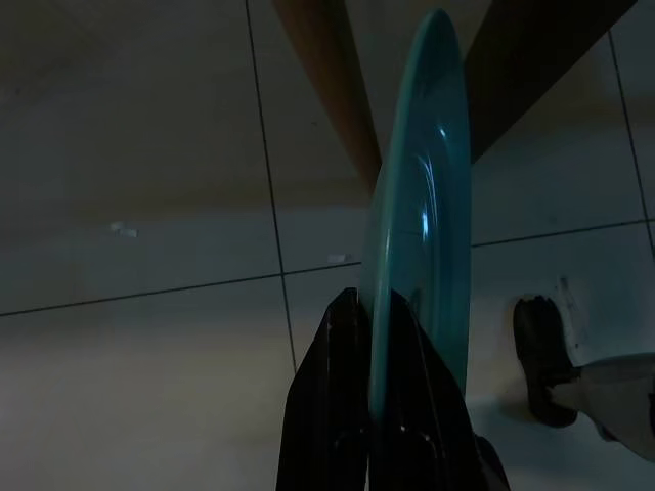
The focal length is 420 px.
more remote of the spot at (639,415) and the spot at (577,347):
the spot at (577,347)
